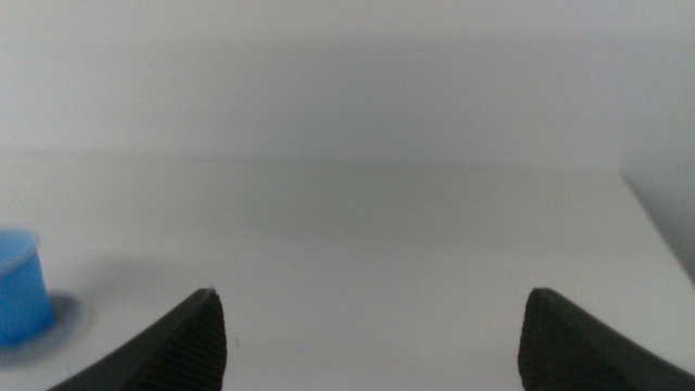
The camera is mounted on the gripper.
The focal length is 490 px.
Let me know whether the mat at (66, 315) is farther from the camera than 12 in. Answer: yes
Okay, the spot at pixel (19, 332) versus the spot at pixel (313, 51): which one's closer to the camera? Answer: the spot at pixel (19, 332)
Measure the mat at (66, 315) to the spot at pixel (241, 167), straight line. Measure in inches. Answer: approx. 12.1 in
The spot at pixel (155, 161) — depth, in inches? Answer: approx. 27.5 in
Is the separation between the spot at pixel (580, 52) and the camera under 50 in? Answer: yes
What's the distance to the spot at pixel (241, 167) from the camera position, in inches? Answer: approx. 26.3 in
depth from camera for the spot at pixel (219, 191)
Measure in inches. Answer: approx. 23.9 in
